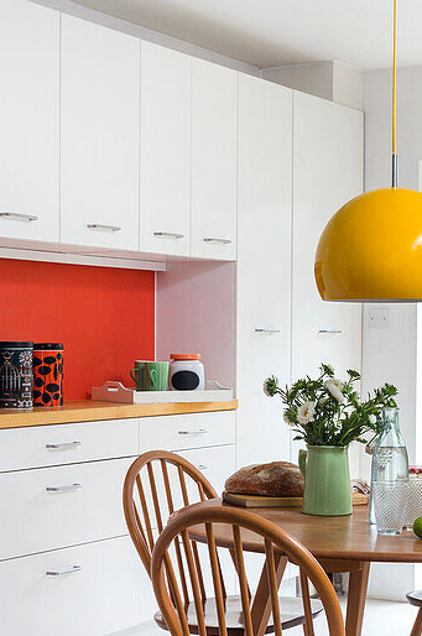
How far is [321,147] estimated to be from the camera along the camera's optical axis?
17.4ft

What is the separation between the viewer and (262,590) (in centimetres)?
284

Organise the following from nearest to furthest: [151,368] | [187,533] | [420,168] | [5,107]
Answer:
[187,533] → [5,107] → [151,368] → [420,168]

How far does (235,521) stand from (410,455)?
3.38 metres

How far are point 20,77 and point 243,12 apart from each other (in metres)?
1.23

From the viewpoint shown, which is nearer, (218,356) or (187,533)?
(187,533)

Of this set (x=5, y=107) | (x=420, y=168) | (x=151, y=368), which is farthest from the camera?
(x=420, y=168)

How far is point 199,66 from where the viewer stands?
4612 millimetres

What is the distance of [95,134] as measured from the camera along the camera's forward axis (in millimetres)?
4111

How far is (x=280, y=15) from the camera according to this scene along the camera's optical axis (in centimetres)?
471

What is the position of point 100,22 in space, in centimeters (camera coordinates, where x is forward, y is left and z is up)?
(477, 43, 115)

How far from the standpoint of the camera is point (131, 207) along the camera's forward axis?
14.0ft

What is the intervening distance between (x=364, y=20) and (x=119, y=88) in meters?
1.13

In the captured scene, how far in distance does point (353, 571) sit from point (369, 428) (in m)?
0.42

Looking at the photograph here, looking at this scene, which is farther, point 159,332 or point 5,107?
point 159,332

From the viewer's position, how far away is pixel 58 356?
409cm

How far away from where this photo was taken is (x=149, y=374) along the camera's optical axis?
4457mm

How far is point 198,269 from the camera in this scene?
4.89 m

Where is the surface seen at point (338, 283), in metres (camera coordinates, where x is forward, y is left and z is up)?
(2.73, -0.30, 0.08)

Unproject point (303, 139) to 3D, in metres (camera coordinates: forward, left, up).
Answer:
(5.19, -0.41, 0.78)

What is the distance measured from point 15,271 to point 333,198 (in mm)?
1690

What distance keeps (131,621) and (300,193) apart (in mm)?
2018
